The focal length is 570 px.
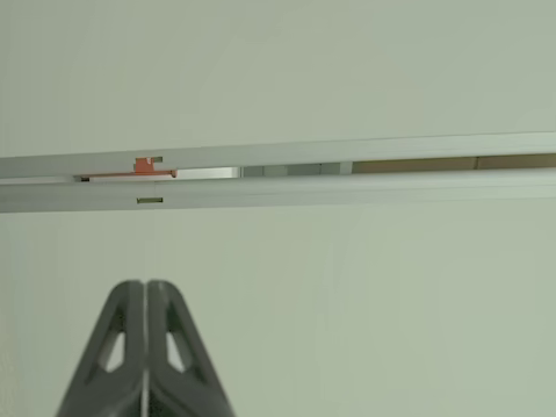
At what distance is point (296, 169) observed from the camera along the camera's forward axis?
75.2 centimetres

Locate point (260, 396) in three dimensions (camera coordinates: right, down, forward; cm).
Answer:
(-2.4, 29.3, 88.1)

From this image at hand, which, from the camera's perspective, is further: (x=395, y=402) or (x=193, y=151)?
(x=395, y=402)

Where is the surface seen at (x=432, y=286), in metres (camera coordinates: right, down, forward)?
(0.203, 0.108, 0.837)

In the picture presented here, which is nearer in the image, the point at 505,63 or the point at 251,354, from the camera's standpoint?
the point at 505,63

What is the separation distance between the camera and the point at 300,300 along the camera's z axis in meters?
0.82

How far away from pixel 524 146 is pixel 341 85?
0.742 feet

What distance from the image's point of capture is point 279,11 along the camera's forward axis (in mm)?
667

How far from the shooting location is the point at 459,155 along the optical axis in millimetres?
752

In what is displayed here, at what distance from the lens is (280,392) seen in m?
0.88

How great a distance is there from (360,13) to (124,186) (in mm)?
335

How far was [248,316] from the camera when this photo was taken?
82.1 cm

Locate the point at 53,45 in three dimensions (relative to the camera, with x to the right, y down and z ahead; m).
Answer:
(-0.256, -0.192, 0.637)

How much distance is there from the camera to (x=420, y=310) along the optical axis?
2.789 ft

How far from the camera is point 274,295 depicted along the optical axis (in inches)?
31.97

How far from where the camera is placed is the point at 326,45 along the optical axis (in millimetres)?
691

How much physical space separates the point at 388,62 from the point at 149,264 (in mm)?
381

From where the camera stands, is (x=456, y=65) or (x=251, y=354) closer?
(x=456, y=65)

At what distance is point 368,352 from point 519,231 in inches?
9.88

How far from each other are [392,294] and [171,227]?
1.046ft

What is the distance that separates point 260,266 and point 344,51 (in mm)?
287
